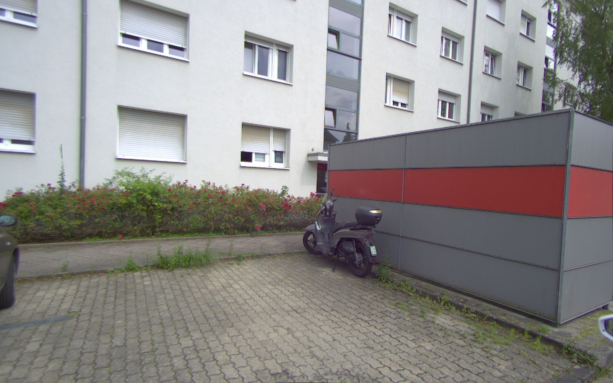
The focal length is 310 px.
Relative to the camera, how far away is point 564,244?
11.3 feet

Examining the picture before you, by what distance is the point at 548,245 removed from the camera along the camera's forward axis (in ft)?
11.3

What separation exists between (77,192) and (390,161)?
6.82 meters

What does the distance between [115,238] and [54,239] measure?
1.16 m

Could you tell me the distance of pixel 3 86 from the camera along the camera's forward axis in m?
7.12

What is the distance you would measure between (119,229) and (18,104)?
376cm

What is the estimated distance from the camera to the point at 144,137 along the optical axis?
8872mm

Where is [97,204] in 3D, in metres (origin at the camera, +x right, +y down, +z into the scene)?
(-4.45, 0.21, 6.61)

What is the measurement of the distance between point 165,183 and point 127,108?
2.85 m

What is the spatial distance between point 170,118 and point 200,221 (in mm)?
3371

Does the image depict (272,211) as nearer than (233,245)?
No

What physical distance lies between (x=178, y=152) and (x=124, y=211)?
2718 millimetres

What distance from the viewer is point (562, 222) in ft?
11.2

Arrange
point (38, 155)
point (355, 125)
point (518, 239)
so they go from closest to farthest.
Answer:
point (518, 239), point (38, 155), point (355, 125)

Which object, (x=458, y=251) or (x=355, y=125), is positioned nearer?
(x=458, y=251)

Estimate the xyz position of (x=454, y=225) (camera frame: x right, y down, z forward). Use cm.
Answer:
(203, 42, 439)

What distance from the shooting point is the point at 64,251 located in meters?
5.97

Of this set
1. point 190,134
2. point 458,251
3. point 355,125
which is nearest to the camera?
point 458,251

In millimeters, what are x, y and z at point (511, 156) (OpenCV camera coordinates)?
(2439, -434, 3776)

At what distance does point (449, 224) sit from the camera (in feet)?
14.7

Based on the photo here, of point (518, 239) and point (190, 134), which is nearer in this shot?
point (518, 239)

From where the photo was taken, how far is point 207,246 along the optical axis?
21.4ft

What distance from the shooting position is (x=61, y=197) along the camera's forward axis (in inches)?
257
